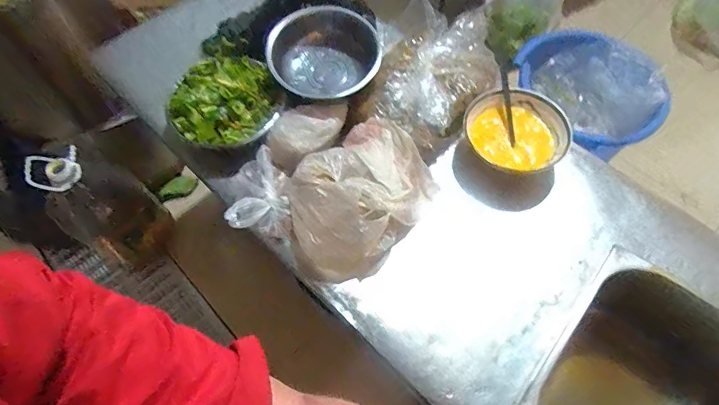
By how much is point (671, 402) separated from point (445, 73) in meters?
0.673

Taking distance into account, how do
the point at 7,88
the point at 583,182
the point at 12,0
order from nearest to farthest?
the point at 583,182, the point at 12,0, the point at 7,88

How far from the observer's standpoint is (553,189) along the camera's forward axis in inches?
33.14

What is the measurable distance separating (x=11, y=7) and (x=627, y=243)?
138.3cm

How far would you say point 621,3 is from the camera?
2.292 meters

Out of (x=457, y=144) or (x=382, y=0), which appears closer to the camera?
(x=457, y=144)

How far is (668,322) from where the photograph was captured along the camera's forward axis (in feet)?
2.256

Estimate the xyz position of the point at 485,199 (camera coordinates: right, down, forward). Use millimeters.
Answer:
(252, -6, 870)

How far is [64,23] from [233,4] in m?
0.424

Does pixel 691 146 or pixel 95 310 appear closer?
pixel 95 310

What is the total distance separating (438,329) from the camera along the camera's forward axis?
74.5cm

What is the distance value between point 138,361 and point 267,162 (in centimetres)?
52.1

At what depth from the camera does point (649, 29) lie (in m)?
2.261

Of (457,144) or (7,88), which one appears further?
(7,88)

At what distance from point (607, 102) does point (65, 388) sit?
1.592m

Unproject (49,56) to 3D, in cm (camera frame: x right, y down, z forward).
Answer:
(-82.3, -38.8, 115.2)

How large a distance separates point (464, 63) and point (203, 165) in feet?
3.775

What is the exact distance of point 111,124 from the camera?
1344 millimetres

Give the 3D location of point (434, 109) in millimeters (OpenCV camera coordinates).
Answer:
(138, -171, 800)

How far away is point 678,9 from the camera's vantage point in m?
2.148

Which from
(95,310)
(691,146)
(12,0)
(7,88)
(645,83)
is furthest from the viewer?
(691,146)

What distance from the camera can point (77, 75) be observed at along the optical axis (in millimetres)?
1216

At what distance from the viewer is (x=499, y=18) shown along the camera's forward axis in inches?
79.01
